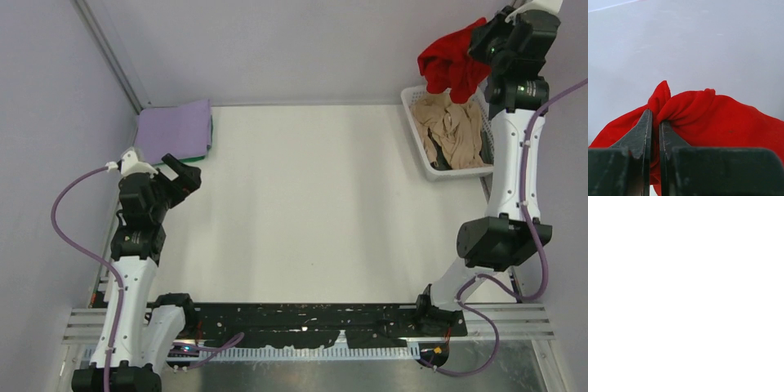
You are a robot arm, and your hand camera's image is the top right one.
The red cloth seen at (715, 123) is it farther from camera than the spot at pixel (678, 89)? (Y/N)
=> N
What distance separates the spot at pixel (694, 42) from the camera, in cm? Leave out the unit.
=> 46
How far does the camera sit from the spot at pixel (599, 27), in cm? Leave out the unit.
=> 44
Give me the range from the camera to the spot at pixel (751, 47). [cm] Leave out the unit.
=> 46
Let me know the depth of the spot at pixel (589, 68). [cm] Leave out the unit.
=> 53
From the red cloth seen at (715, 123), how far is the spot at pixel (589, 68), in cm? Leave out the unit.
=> 53
